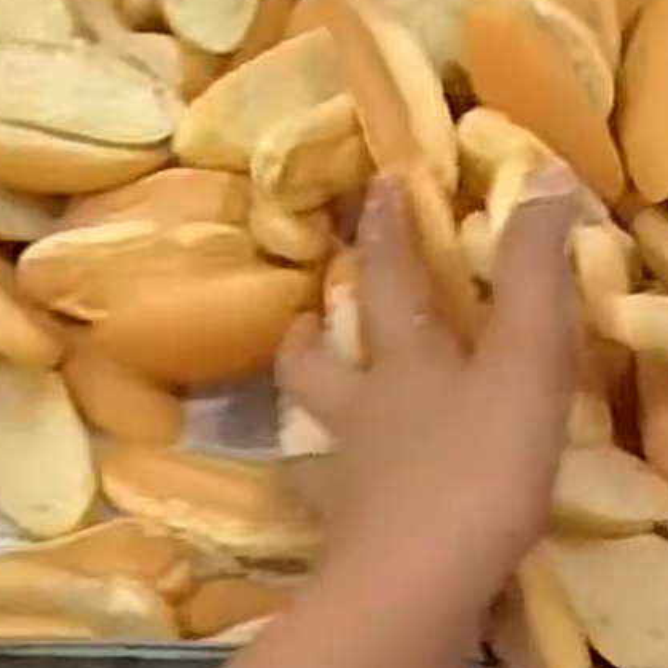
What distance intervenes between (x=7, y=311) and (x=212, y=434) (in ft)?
0.294

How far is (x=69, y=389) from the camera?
0.485 m

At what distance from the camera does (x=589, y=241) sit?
38.9cm

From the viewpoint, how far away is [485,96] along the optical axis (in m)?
0.428

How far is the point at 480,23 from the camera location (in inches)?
16.54

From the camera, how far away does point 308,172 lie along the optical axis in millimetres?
460

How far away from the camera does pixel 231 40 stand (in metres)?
0.530

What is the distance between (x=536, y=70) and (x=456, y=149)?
0.036m

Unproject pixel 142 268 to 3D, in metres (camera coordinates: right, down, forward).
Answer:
(-0.069, -0.023, 0.460)

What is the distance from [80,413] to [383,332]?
6.36 inches

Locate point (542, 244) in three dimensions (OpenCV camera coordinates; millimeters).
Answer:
(53, -23, 328)

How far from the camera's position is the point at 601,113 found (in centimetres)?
42.0

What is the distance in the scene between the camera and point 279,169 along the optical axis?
44.8 centimetres

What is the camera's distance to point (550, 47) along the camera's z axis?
1.365ft

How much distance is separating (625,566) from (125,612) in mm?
161

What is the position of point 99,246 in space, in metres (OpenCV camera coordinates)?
(-0.086, -0.032, 0.468)
